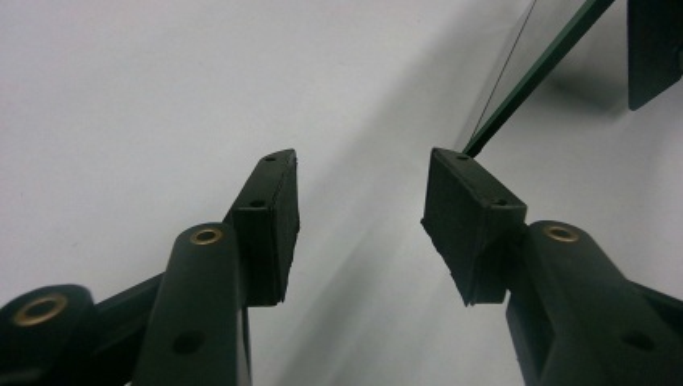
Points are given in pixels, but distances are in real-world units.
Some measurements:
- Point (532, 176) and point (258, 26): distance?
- 7.3 inches
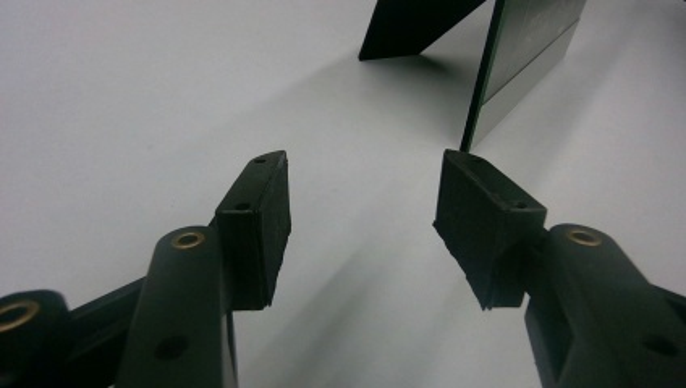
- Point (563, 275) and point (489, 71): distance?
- 5.0 inches
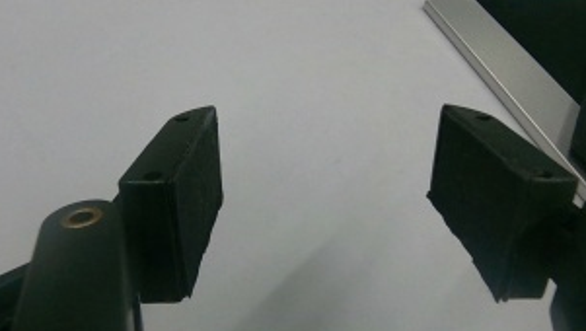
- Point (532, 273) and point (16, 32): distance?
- 9.2 inches
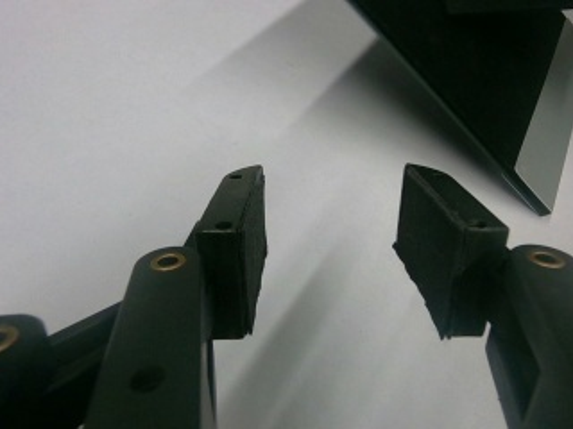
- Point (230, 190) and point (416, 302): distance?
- 3.4 inches
